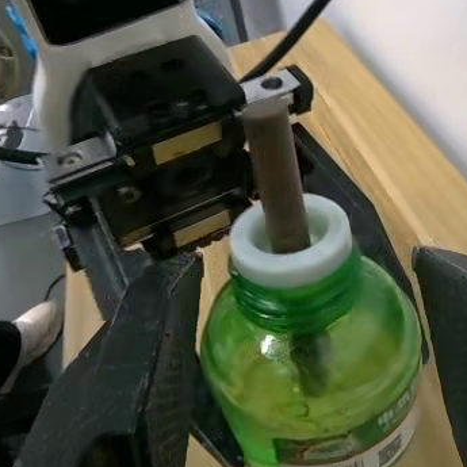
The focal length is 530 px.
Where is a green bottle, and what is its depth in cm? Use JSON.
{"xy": [312, 341], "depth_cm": 9.4}
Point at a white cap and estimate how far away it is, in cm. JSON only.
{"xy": [263, 267], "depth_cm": 8.9}
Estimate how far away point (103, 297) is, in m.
0.137
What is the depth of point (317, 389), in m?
0.094
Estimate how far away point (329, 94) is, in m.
0.530
